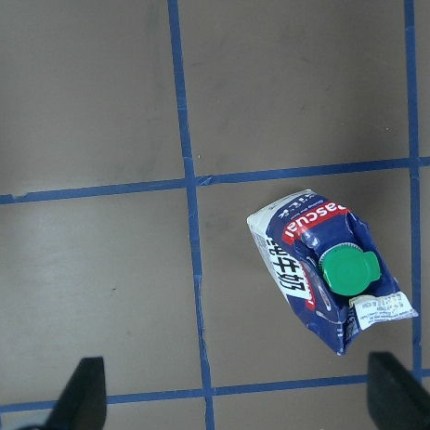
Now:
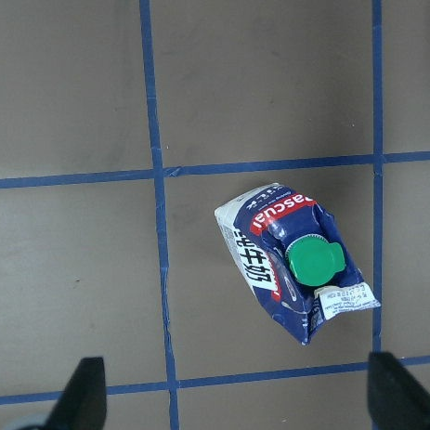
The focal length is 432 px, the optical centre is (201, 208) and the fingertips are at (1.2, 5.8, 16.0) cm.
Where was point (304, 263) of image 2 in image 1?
[338, 273]
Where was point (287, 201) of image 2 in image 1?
[319, 210]
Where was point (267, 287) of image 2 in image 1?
[301, 296]
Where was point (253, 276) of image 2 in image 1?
[286, 284]
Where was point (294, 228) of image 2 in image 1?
[327, 236]
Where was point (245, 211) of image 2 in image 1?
[277, 219]
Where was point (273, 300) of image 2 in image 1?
[307, 309]
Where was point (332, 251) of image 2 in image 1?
[367, 260]
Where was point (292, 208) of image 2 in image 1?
[324, 217]
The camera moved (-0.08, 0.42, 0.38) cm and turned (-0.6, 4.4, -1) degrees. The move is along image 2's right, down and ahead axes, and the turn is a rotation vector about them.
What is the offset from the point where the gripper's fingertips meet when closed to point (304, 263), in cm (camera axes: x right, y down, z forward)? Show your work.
Same point in image 1: (338, 273)
Lens distortion: small
With the camera's turn undone = (338, 273) rotated by (0.6, -4.4, 1) degrees = (301, 269)
Disparity in y = 269 - 263 = 6 px, too small to triangulate
Estimated depth ~ 28.0 cm
Right of the camera = (x - centre x) * depth / focal length = (304 - 201) * 28.0 / 432 = 6.7 cm
Down from the camera = (y - centre y) * depth / focal length = (263 - 208) * 28.0 / 432 = 3.6 cm
Offset = (right, down, depth) - fingertips = (6.7, 3.6, 28.0) - (1.2, 5.8, 16.0) = (5.5, -2.2, 12.0) cm
Would the fingertips close on that exact spot? no
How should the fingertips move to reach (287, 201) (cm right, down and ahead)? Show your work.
Same point in image 1: (319, 210)
Lens distortion: small
With the camera's turn undone = (319, 210) rotated by (0.6, -4.4, 1) degrees = (284, 207)
Disparity in y = 207 - 201 = 6 px, too small to triangulate
Estimated depth ~ 30.4 cm
Right of the camera = (x - centre x) * depth / focal length = (287 - 201) * 30.4 / 432 = 6.1 cm
Down from the camera = (y - centre y) * depth / focal length = (201 - 208) * 30.4 / 432 = -0.5 cm
Offset = (right, down, depth) - fingertips = (6.1, -0.5, 30.4) - (1.2, 5.8, 16.0) = (4.9, -6.3, 14.4) cm
Would the fingertips close on that exact spot? no
